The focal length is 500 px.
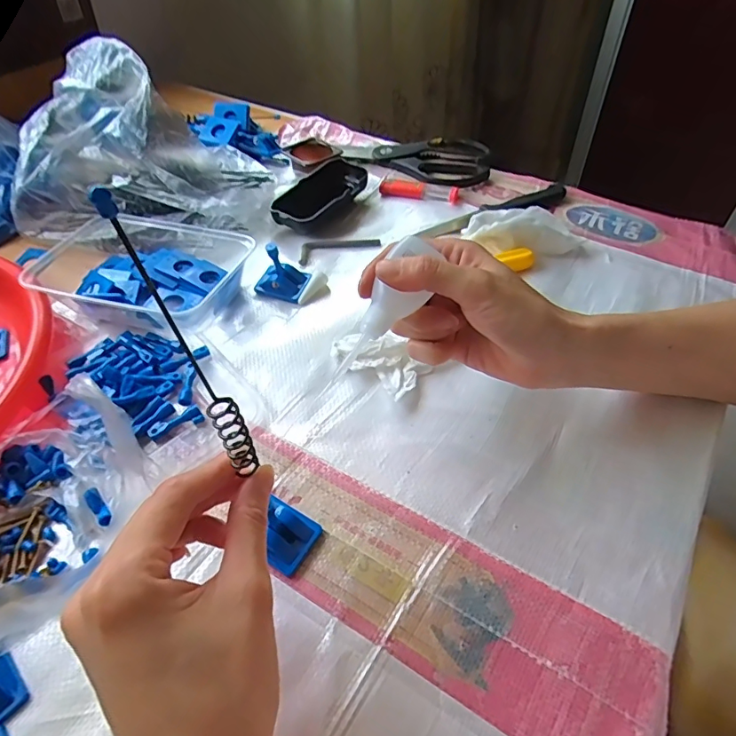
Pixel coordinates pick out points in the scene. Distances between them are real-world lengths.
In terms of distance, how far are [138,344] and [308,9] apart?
0.942m

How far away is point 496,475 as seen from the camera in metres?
0.323

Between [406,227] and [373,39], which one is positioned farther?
[373,39]

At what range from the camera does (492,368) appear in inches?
12.54

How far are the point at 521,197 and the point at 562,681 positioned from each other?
436mm

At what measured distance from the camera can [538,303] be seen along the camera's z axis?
0.284 metres

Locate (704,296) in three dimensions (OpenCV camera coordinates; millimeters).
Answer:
(291, -61, 422)

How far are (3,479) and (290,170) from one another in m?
0.412

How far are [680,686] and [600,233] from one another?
38.1 cm

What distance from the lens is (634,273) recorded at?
44.4 cm

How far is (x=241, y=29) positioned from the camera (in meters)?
1.054

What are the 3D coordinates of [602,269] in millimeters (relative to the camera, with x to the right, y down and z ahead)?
(216, -91, 453)

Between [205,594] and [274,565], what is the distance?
93mm

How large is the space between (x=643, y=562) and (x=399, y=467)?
0.152 metres

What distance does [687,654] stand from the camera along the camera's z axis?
342 millimetres

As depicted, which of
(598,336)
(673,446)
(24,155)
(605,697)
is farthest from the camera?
(24,155)

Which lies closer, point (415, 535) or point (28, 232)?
point (415, 535)

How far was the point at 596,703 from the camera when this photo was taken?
23.9cm

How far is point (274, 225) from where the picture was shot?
0.499 m

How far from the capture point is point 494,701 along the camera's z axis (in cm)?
24.4

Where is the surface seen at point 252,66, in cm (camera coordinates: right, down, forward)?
(-25.8, -67.7, 112.1)

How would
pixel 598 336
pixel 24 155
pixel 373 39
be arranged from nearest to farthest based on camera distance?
pixel 598 336
pixel 24 155
pixel 373 39

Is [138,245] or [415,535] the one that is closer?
[415,535]
